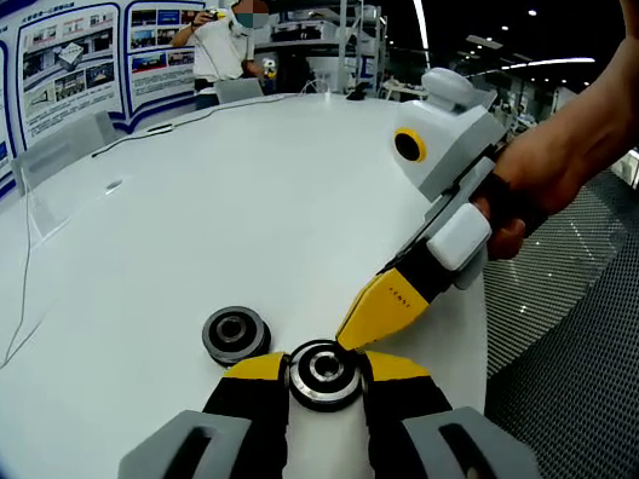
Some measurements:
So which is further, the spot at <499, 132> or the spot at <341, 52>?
I think the spot at <341, 52>.
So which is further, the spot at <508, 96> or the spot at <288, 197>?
I think the spot at <508, 96>.
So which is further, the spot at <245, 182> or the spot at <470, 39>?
I think the spot at <470, 39>.
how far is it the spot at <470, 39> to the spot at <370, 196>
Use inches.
Estimated: 266.0 inches.
